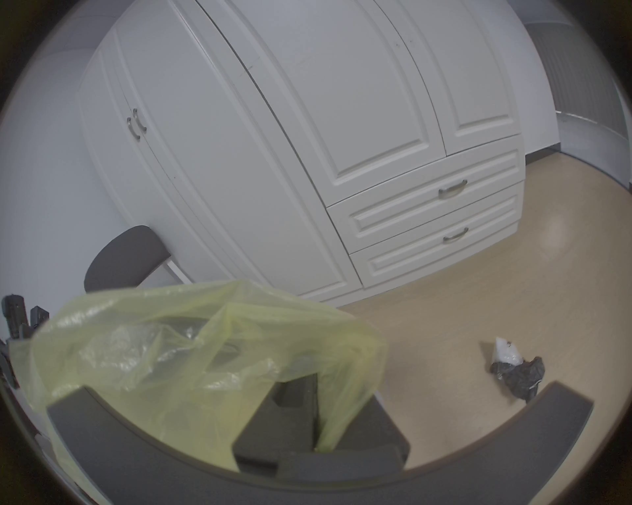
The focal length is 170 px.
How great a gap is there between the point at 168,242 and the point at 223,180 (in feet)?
1.29

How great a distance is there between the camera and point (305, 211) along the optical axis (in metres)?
0.50

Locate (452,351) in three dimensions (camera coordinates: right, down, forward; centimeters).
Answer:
(41.4, 29.5, 38.5)

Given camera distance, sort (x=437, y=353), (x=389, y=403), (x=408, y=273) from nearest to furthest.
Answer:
(x=389, y=403)
(x=437, y=353)
(x=408, y=273)

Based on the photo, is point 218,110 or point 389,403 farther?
point 389,403

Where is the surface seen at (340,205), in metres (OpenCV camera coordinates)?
(0.073, -0.140, 0.480)

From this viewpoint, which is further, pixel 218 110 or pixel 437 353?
pixel 437 353

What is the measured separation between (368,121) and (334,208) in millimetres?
255

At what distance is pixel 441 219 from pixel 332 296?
1.669 ft

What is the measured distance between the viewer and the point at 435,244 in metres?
0.54

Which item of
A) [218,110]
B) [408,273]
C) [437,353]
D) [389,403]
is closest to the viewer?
[218,110]

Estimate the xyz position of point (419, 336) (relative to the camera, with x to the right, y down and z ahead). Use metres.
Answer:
(0.344, 0.275, 0.480)

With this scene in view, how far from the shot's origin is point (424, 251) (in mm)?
565

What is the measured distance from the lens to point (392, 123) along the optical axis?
348mm

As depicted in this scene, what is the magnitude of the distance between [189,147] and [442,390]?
999 millimetres

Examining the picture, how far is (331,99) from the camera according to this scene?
0.32 meters

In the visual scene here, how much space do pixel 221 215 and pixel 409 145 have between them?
1.968 ft

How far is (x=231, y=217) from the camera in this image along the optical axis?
20.04 inches

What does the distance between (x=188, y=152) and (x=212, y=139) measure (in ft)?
0.31

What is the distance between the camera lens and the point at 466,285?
19.97 inches

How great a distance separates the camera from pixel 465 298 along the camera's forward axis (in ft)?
1.56

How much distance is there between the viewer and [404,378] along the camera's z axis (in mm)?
402

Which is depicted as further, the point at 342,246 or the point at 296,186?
the point at 342,246
